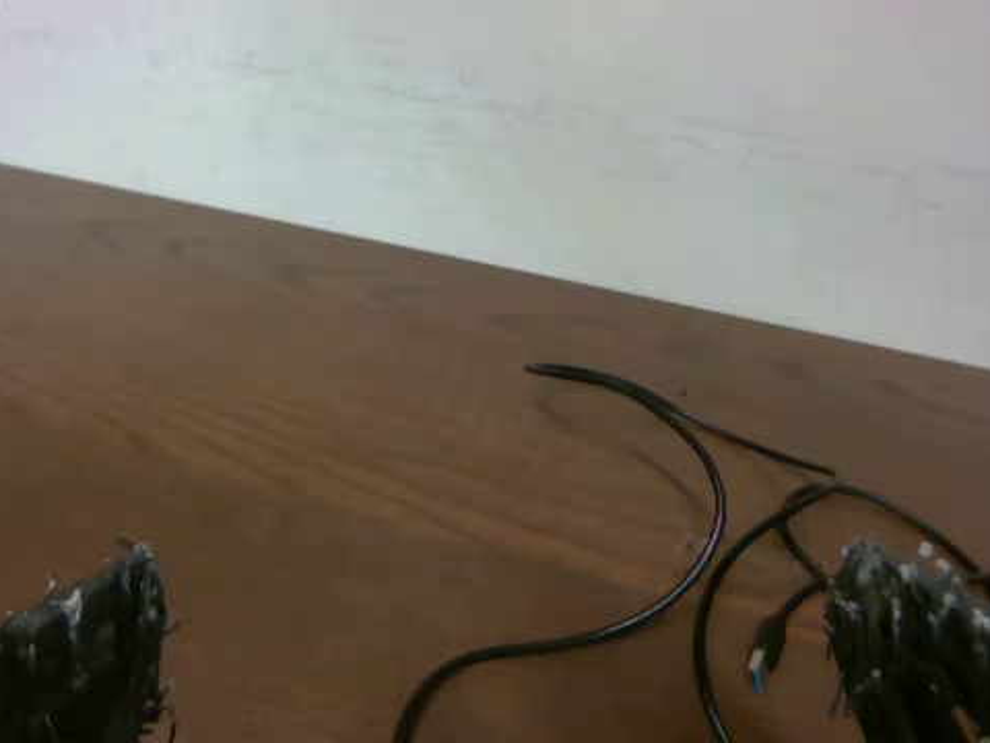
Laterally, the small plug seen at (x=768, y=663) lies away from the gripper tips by 12.1 centimeters to the right.
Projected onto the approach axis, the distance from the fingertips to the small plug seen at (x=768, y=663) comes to 13.6 centimeters.
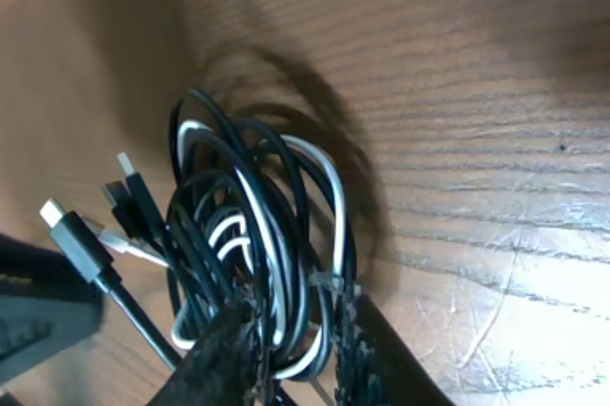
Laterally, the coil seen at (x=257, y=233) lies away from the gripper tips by 1.0 centimeters to the left.
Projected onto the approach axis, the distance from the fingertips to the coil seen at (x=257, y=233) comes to 7.4 centimeters.
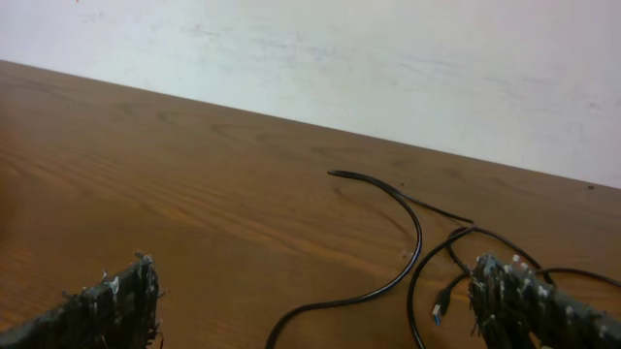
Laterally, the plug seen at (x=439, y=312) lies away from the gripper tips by 11.9 centimeters to the right.
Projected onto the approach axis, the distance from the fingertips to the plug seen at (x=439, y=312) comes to 13.5 centimeters.
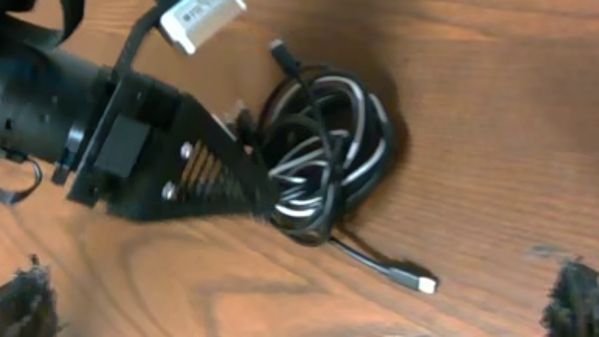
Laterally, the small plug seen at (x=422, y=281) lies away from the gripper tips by 7.0 centimeters to the right.
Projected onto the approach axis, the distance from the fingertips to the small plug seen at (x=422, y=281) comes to 14.3 centimeters.
